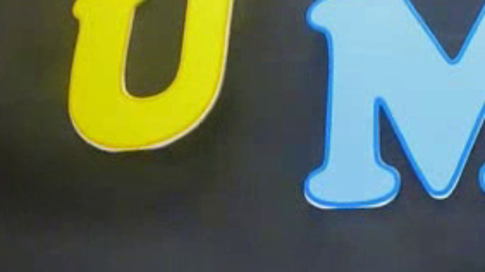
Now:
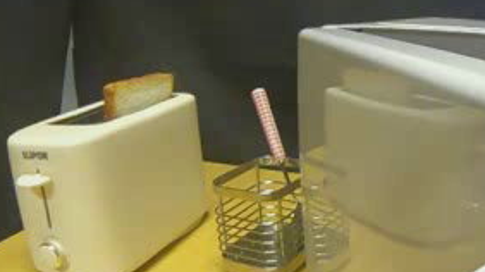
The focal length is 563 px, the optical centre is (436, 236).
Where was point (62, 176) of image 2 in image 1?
out of view
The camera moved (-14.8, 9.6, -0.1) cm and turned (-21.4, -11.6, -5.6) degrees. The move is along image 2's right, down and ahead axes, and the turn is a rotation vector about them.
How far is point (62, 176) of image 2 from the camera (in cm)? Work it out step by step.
Match in image 1: out of view, so can't triangulate
Depth by eye ≈ 40.7 cm
